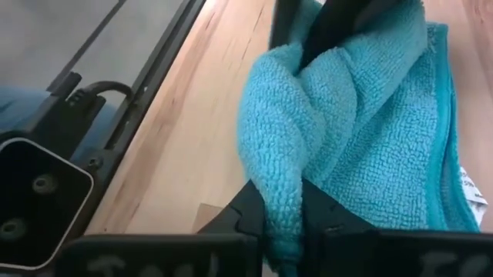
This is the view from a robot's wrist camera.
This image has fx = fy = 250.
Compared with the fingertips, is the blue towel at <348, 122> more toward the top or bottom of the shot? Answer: top
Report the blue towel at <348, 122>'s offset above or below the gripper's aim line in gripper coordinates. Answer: up 0.9 inches
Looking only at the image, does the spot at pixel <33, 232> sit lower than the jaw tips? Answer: yes
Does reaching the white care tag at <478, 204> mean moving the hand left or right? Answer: right
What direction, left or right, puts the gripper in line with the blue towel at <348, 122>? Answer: right
